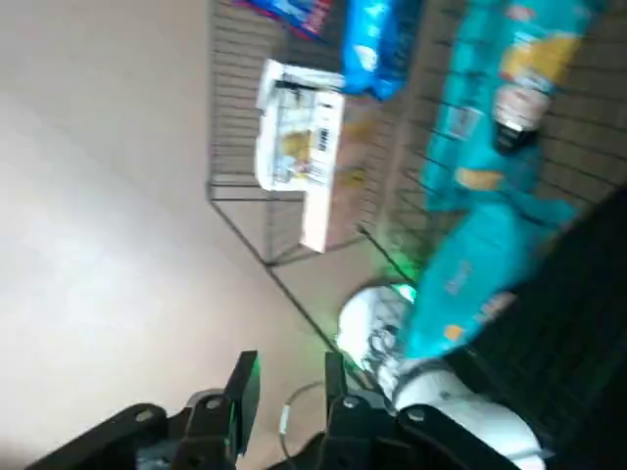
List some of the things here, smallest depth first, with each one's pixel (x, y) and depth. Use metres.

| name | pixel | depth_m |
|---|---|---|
| blue snack bag | [366, 20] | 0.308 |
| blue snack bag | [399, 37] | 0.325 |
| white cardboard box | [344, 127] | 0.344 |

